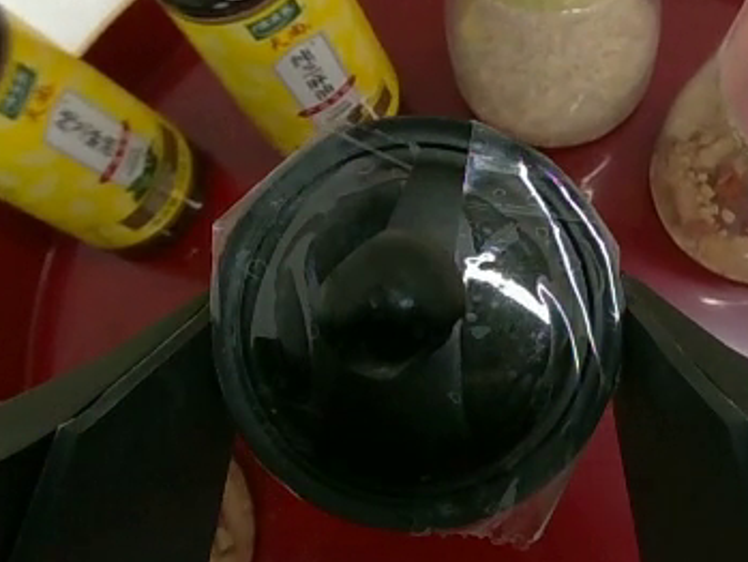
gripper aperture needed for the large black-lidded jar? Something like 5.9 centimeters.
